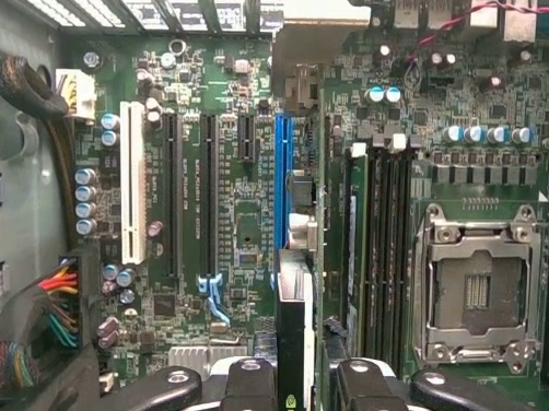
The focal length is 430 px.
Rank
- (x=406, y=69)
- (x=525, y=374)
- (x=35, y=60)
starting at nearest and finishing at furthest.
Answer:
1. (x=35, y=60)
2. (x=406, y=69)
3. (x=525, y=374)

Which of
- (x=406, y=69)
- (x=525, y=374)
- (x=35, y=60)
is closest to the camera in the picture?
(x=35, y=60)

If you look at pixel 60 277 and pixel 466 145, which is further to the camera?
pixel 466 145

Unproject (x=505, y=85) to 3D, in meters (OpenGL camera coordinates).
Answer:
(0.132, 0.069, -0.243)

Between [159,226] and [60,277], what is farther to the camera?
[159,226]

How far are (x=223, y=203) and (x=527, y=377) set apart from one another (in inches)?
8.35

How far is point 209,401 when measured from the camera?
0.099 m

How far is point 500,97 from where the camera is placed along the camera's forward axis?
0.244 meters

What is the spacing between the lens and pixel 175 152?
23.5 centimetres

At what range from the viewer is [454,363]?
25.6 cm

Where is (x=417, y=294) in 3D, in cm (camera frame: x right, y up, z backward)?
(8.3, -5.2, -24.9)

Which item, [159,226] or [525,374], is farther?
[525,374]

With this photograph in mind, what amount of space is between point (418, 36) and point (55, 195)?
216mm

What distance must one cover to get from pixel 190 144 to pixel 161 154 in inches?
0.68

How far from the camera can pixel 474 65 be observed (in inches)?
9.49

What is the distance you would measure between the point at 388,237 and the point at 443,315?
57 mm

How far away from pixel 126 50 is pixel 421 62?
16.3 cm

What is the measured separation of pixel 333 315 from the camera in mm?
248

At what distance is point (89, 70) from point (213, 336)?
0.537 feet

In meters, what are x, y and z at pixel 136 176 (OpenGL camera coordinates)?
(-0.074, 0.015, -0.229)

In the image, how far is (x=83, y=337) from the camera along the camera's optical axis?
0.223 metres

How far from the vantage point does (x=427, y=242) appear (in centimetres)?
24.5

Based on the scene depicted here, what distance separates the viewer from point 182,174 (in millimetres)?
239
